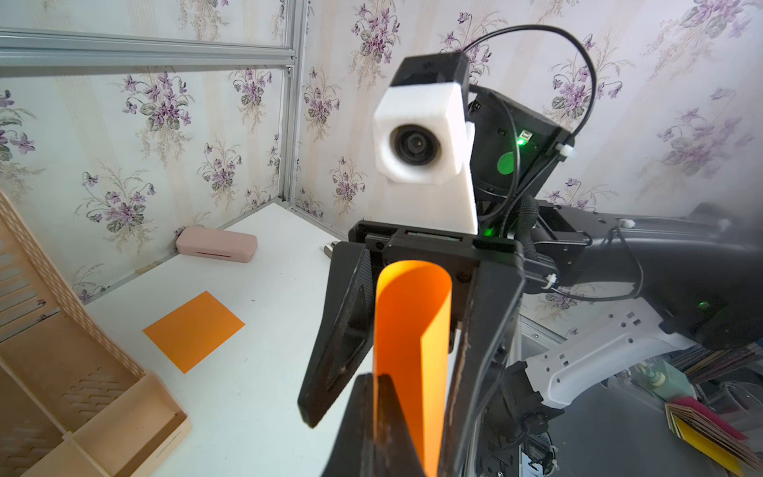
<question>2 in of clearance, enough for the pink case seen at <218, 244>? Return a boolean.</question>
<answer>False</answer>
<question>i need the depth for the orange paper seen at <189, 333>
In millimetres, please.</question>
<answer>That's 495 mm.</answer>
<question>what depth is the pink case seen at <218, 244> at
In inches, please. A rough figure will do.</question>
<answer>25 in or so.</answer>
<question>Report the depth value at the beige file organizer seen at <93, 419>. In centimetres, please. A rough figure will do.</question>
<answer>About 30 cm.</answer>
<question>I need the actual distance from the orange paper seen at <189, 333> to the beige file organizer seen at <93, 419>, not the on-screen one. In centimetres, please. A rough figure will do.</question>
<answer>It comes to 19 cm.</answer>
